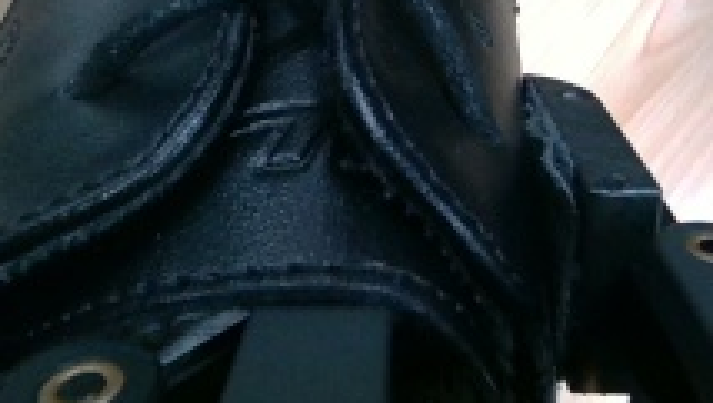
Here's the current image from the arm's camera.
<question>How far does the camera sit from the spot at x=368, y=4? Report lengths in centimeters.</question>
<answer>8.5 cm, roughly.</answer>
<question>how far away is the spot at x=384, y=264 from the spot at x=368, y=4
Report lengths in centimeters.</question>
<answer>About 3.3 cm, straight-line.</answer>
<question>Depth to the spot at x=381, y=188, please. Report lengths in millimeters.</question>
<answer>Close to 76 mm.</answer>
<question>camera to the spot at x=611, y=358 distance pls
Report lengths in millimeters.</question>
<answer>The spot at x=611, y=358 sits about 84 mm away.</answer>
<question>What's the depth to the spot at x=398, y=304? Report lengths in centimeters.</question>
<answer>Maybe 6.9 cm.</answer>
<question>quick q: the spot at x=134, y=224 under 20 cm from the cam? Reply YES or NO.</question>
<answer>YES</answer>
